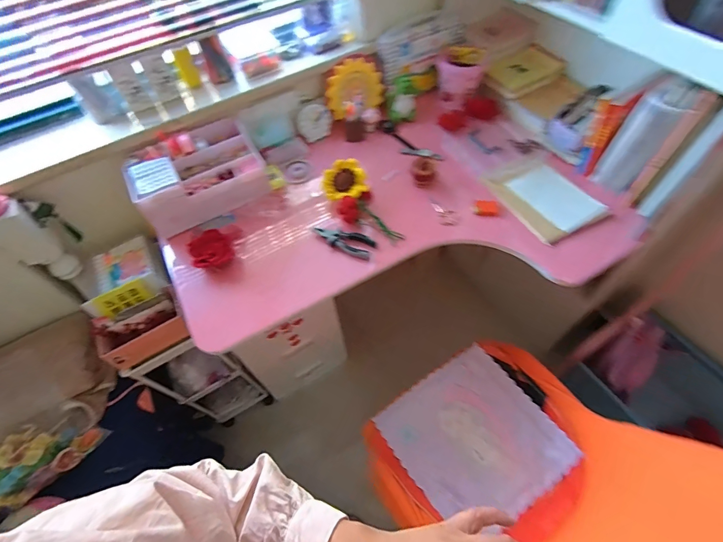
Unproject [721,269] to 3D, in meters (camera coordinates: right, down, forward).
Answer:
(0.821, -0.003, 0.845)

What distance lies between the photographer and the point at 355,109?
0.989m

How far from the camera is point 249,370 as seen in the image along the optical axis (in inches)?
49.50

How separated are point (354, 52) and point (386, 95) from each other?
139mm

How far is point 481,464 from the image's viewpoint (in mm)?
861

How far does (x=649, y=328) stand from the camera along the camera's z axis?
3.560 ft

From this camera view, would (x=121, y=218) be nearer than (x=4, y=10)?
No

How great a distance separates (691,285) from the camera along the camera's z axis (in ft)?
3.034

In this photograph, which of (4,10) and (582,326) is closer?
(4,10)

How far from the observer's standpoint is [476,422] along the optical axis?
3.005 ft

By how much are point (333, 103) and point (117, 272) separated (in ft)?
2.368

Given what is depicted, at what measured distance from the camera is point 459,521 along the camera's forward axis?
312 millimetres

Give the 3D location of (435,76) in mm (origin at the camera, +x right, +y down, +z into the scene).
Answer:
(226, -590, 1127)

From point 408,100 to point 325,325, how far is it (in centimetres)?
69.2

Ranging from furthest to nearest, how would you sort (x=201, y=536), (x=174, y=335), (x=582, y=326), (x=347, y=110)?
(x=582, y=326), (x=347, y=110), (x=174, y=335), (x=201, y=536)

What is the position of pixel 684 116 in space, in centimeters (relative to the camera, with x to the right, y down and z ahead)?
(60.1, -28.7, 69.1)

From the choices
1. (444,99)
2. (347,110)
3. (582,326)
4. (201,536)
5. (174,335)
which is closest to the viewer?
(201,536)

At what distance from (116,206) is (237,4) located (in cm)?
57.9

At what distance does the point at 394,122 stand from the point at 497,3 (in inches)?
24.60

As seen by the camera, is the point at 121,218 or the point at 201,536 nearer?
the point at 201,536

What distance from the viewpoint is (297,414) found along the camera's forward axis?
1.506 m

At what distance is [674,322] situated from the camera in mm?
1009

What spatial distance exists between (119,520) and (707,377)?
1.442m
